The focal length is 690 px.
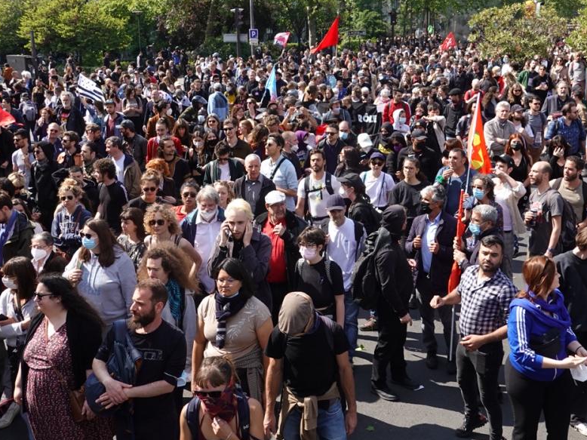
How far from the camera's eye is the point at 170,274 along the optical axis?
512 centimetres

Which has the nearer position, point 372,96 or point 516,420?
point 516,420

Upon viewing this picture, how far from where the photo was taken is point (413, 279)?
20.5ft

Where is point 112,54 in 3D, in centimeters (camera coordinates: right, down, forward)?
(-1056, -969, 4060)

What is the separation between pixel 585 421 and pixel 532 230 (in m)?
1.90

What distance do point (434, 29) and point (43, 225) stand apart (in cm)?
6510

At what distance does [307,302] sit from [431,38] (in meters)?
54.8

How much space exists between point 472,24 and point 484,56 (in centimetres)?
113

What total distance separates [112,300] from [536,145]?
7.41 meters

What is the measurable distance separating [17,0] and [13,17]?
1234 mm

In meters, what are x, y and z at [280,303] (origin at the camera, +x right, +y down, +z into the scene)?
(-0.11, 0.71, 6.04)

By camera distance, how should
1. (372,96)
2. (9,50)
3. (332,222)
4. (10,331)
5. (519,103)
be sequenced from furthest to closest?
(9,50) → (372,96) → (519,103) → (332,222) → (10,331)

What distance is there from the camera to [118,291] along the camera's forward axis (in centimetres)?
527

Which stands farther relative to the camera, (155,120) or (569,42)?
(569,42)

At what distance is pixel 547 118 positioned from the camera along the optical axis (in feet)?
38.5

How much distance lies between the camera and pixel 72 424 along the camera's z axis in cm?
444

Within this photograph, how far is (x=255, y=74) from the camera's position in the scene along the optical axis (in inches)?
869

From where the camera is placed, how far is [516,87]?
13.0 metres

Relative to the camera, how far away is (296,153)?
31.2 ft

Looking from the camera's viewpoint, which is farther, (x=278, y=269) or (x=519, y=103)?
(x=519, y=103)

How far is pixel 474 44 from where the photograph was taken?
24.5 meters

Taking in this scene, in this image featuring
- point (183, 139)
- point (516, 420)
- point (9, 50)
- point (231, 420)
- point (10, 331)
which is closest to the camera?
point (231, 420)

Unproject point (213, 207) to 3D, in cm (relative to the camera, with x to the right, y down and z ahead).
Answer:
(-71, -11, 618)
